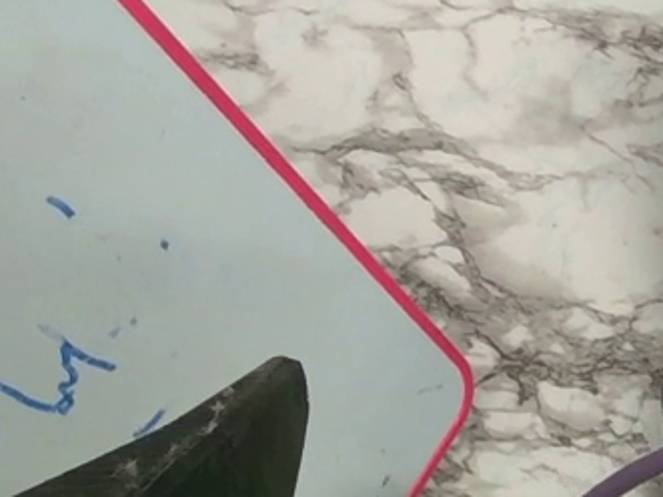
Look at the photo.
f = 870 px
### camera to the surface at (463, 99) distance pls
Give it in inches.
Depth: 21.2 inches.

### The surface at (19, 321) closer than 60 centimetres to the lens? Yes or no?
Yes.

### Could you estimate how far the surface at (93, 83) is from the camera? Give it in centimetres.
Around 28.7 centimetres.

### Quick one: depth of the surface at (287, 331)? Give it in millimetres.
It's roughly 348 millimetres from the lens.

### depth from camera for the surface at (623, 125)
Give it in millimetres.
Estimated at 530 millimetres.

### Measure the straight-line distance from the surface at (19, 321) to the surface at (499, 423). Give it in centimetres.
Estimated: 25.9 centimetres.

